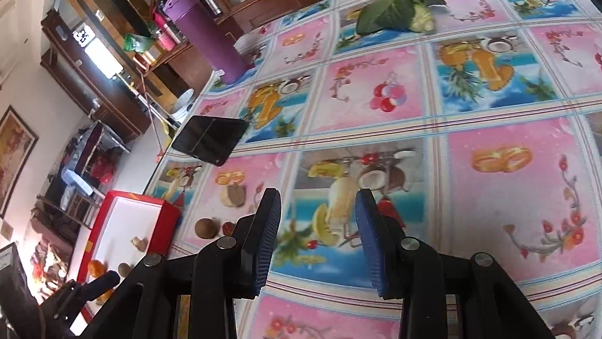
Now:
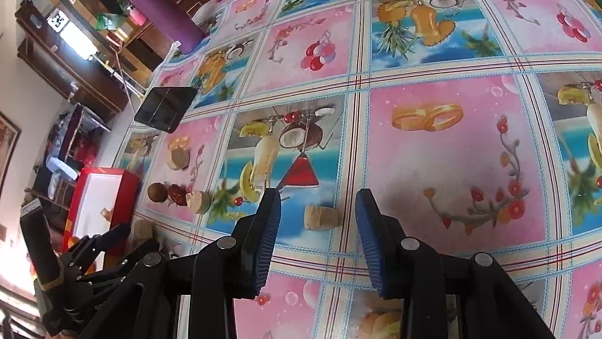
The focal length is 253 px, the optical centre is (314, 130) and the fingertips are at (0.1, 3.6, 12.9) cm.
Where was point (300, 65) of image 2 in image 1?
[370, 106]
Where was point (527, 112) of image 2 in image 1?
[581, 150]
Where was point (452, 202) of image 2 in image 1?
[528, 235]
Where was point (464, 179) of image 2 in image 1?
[536, 214]
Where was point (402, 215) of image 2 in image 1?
[487, 251]
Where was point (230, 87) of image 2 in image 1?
[289, 123]
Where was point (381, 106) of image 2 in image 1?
[461, 150]
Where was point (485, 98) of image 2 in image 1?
[548, 140]
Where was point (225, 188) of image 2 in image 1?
[295, 230]
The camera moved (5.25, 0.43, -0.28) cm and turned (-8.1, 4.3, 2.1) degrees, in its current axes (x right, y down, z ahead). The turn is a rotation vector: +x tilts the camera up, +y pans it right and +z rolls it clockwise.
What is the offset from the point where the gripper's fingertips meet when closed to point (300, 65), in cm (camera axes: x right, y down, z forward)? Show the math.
In image 1: (370, 106)
Lens distortion: small
Without the rotation = (370, 106) rotated by (8.1, -4.3, -2.1) degrees = (350, 68)
Parallax in x = 350 - 300 = 50 px
Pixels from centre = 350 - 314 = 36 px
Depth = (focal length · move right - pixels from centre · move ahead) / parallax = (253 · 5.25 - 36 · (-0.28)) / 50 = (1328.25 - (-10.08)) / 50 = 1338.33 / 50 = 26.8 cm
Right of the camera ≈ -1.6 cm
Down from the camera ≈ -7.0 cm
Offset = (right, down, depth) - fingertips = (-1.6, -7.0, 26.8) - (0.1, 3.6, 12.9) = (-1.7, -10.6, 13.9) cm
Between the fingers? no
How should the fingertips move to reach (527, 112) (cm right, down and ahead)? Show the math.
In image 1: (581, 150)
Lens distortion: too large to triangulate
Depth by eye ≈ 13.4 cm
Right of the camera ≈ 15.3 cm
Down from the camera ≈ -1.3 cm
Offset = (right, down, depth) - fingertips = (15.3, -1.3, 13.4) - (0.1, 3.6, 12.9) = (15.2, -4.9, 0.5) cm
Between the fingers? no
